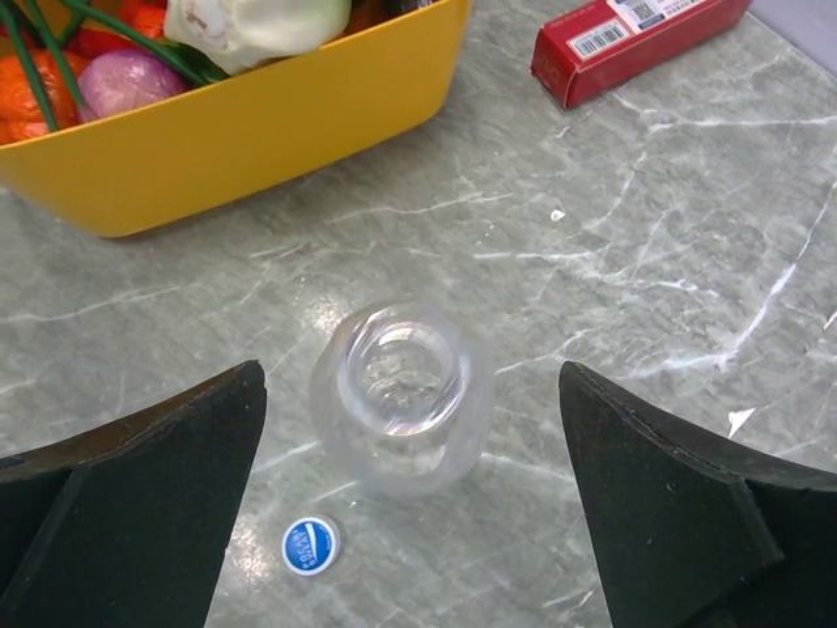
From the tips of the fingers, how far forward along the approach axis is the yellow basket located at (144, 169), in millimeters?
Roughly 150 mm.
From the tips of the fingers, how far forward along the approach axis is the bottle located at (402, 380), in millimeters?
Roughly 91 mm.
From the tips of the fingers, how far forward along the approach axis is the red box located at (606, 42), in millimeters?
Roughly 301 mm.
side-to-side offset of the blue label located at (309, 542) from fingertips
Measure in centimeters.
Left by 5.8 cm.
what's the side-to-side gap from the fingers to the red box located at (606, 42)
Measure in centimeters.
Right by 13.0 cm.
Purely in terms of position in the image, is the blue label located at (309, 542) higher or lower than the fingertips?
Lower.
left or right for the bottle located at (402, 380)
Left.
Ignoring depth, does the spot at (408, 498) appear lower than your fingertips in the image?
Yes.
